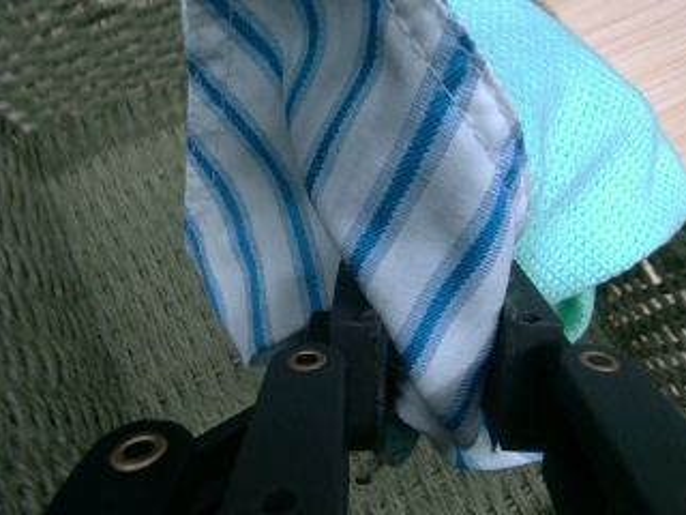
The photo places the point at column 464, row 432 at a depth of 3 in.
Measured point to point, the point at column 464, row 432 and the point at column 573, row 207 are 2 in apart.
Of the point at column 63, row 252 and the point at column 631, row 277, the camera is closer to the point at column 631, row 277.
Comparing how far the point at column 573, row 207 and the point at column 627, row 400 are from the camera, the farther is the point at column 573, row 207.
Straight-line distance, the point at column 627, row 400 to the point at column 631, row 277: 7 in.
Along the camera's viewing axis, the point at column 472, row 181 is 3 in out.
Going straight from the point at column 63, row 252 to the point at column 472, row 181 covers 11 in.
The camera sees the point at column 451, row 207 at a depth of 3 in.
